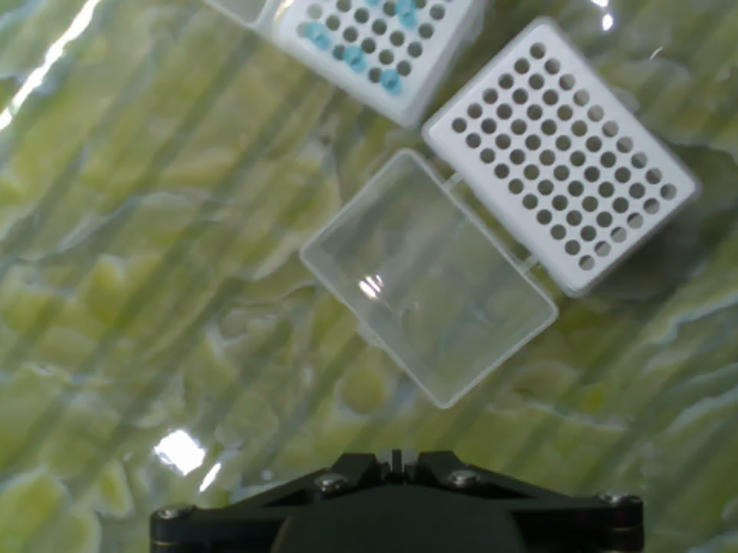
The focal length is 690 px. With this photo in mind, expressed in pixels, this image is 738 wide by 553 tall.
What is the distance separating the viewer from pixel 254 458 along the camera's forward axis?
42.9cm

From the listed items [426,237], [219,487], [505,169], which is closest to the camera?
[505,169]

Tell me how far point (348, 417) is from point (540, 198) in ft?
0.583

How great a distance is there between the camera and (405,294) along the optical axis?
410 mm

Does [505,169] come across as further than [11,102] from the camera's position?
No

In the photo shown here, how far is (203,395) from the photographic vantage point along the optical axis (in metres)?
0.430

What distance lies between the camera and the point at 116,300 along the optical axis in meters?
0.431

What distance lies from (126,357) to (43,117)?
0.151 metres

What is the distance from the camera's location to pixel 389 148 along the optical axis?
15.85 inches

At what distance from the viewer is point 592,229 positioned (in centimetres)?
33.9

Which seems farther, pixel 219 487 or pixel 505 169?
pixel 219 487

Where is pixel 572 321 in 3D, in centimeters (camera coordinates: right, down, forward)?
(11.9, 2.6, 39.9)

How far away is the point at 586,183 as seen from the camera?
33.1 centimetres

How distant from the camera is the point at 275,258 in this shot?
16.42 inches

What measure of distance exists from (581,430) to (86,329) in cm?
30.4

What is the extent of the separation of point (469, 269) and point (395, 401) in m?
0.091

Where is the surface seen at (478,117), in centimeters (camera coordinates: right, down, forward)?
(5.5, -8.0, 34.5)

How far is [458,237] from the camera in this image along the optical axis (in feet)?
1.320

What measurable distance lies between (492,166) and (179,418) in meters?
0.245

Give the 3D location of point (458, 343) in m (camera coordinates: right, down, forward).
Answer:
(0.053, 0.040, 0.408)

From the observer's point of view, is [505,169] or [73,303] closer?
[505,169]

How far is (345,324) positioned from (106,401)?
155 millimetres

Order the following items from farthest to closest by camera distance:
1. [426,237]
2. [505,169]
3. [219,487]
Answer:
1. [219,487]
2. [426,237]
3. [505,169]
